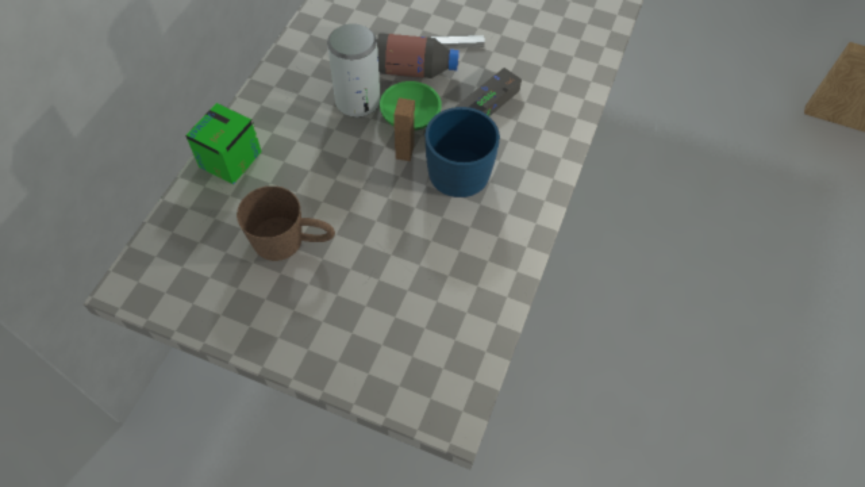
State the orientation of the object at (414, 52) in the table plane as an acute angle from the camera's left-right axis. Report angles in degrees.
6°.

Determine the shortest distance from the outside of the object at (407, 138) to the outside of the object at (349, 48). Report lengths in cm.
6.6 cm.

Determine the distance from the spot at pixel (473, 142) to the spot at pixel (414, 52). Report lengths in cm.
16.5 cm.

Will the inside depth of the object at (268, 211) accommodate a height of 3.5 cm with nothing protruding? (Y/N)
Y.

